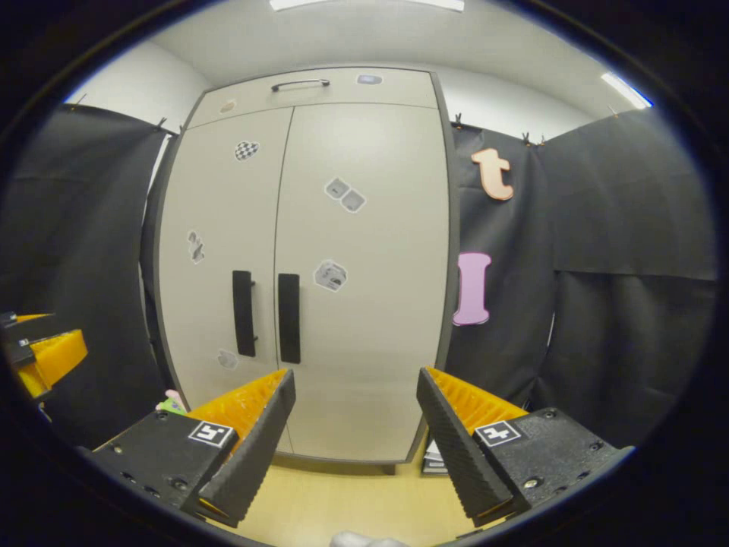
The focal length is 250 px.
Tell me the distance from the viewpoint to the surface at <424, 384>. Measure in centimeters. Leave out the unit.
13.3

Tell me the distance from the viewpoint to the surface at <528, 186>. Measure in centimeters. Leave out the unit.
80.5

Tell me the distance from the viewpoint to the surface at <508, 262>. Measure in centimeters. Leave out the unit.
81.9

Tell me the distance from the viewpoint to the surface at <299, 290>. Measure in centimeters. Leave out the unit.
32.6

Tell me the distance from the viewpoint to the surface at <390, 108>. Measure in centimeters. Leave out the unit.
32.0

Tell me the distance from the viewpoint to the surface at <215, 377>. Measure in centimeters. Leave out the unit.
36.2

